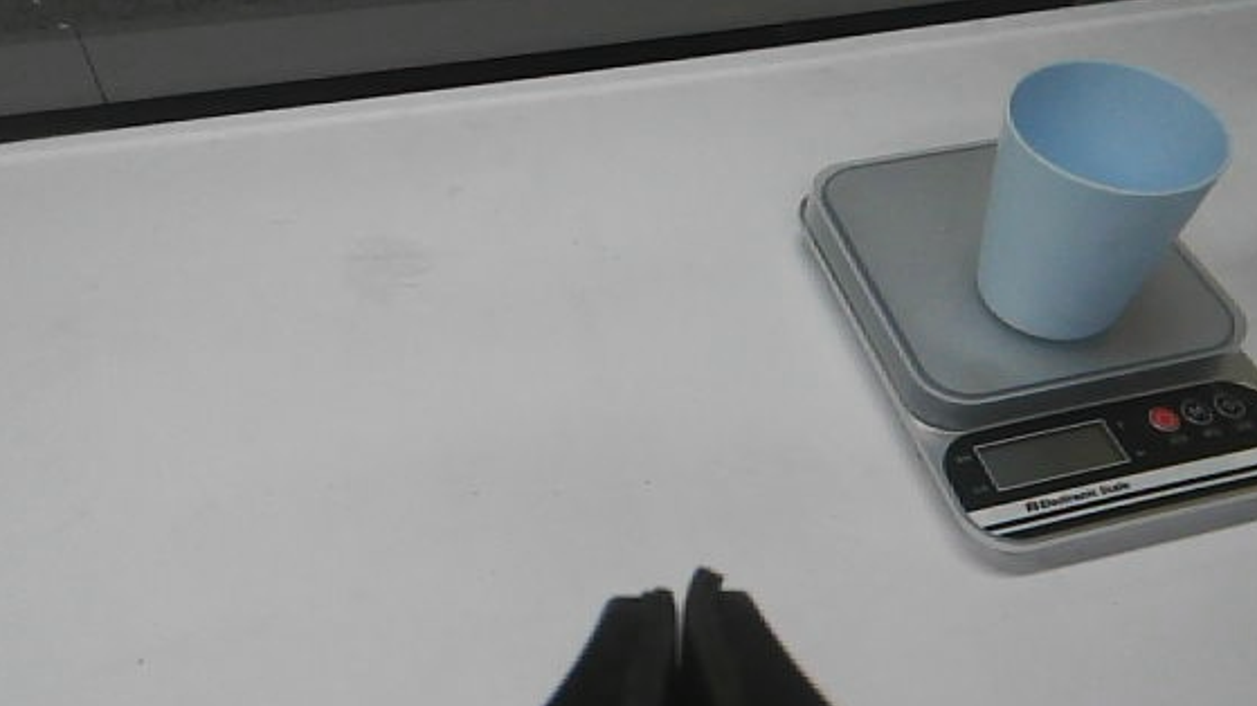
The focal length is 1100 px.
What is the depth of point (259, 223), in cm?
51.6
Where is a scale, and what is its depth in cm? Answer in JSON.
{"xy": [1141, 432], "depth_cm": 42.4}
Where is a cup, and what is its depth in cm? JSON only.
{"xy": [1107, 158], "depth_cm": 42.1}
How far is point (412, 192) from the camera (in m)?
0.535
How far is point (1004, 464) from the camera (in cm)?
41.3
